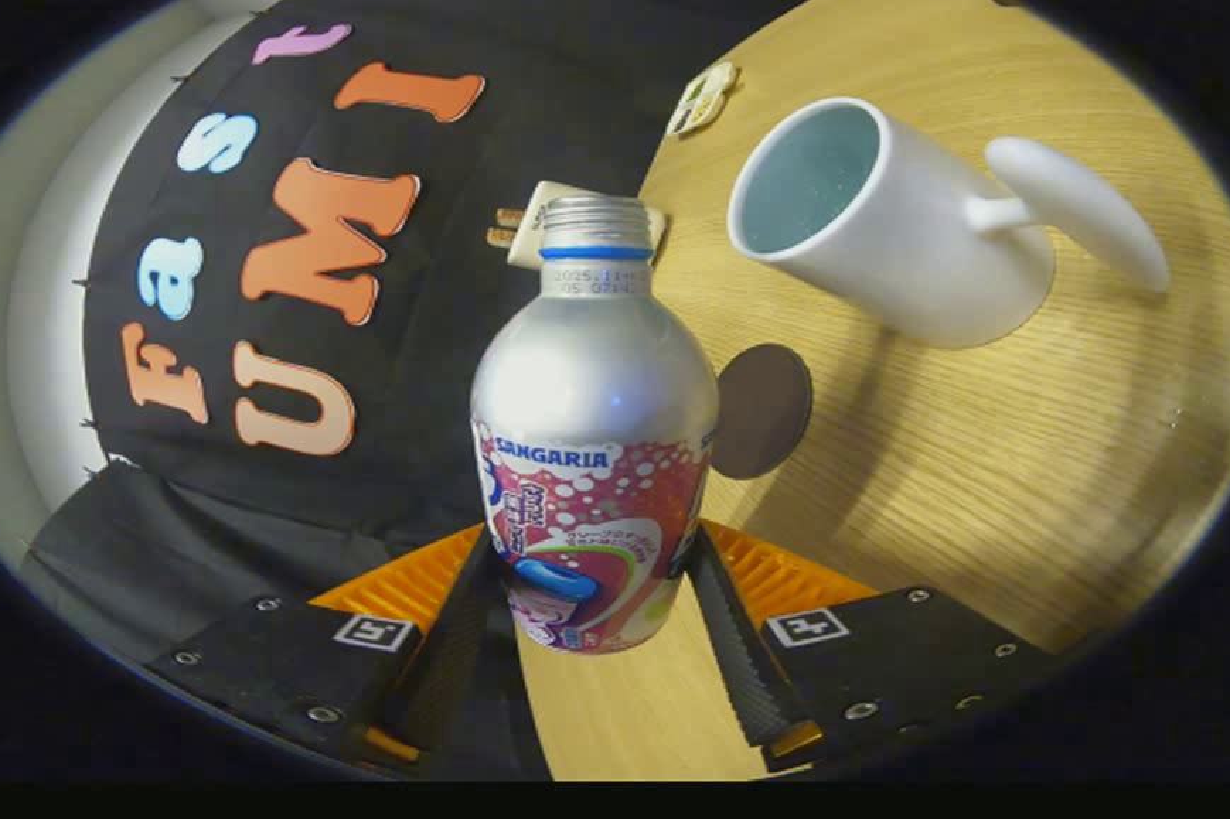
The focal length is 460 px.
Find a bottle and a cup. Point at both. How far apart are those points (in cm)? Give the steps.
Bottle: pixel (595, 434), depth ≈ 9.3 cm
Cup: pixel (878, 215), depth ≈ 7.6 cm
Difference across the image ≈ 7.8 cm
Depth difference = 9.3 − 7.6 = 1.7 cm
Total distance = √(difference across the image² + depth difference²) = √(7.8² + 1.7²) = 8.0 cm
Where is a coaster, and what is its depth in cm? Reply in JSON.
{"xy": [762, 410], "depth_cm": 20.2}
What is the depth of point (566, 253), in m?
0.101
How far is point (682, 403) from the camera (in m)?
0.097
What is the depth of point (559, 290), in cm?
10.5
